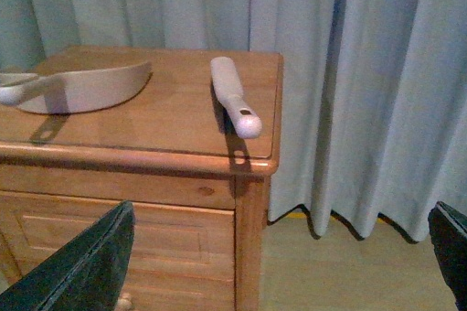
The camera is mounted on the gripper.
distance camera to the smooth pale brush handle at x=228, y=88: 17.9 inches.
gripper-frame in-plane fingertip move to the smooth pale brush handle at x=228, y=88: Left: 1.4 inches, down: 4.3 inches.
